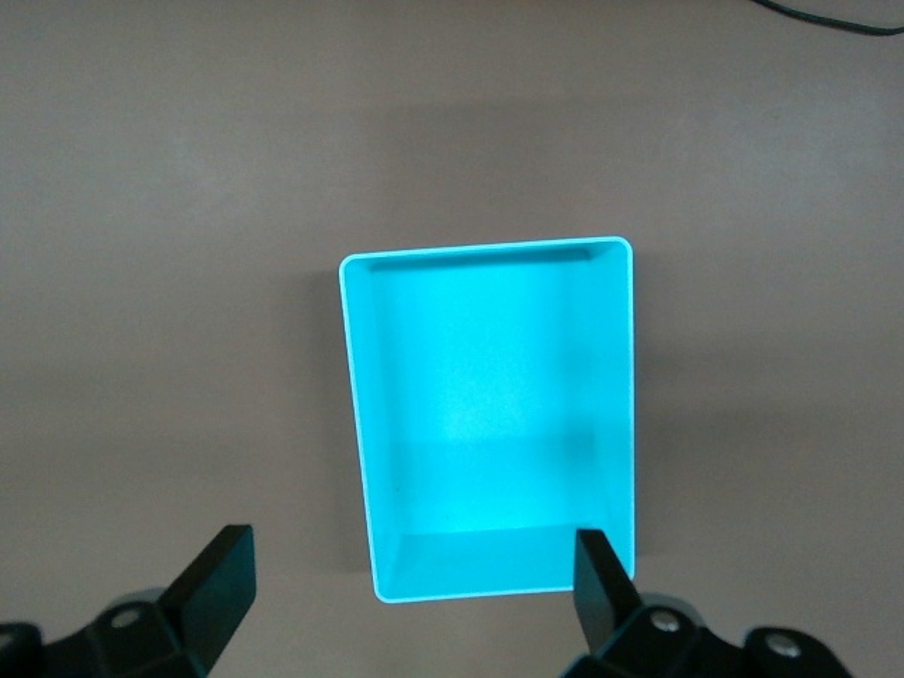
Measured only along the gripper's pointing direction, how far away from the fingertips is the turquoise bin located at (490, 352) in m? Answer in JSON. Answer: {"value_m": 0.385}
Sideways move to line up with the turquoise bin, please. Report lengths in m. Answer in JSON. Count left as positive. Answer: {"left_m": -0.049}
